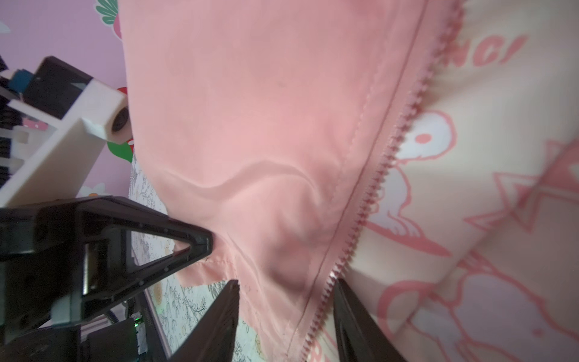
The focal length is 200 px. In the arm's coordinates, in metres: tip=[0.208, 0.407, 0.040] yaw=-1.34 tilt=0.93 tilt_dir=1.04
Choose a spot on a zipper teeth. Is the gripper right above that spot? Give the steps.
Zipper teeth: at (385, 163)
Where the gripper would land: (300, 285)
Error right in the picture ≈ 0.044 m
Error up in the picture ≈ 0.052 m
Picture right, in the arm's axes = (cos(yaw), sin(yaw)) = (cos(-1.34), sin(-1.34)) = (0.229, -0.973)
Picture up, in the arm's axes = (-sin(yaw), cos(yaw)) = (0.973, 0.229)
Move = error right × picture right + error up × picture up = 0.044 × (0.229, -0.973) + 0.052 × (0.973, 0.229) = (0.061, -0.031) m
Goal = tip + move = (0.208, 0.407) + (0.061, -0.031) = (0.269, 0.376) m
Distance to move = √(0.061² + (-0.031)²) = 0.068 m
Lined up (within 0.02 m)? 0.068 ≥ 0.02, so no
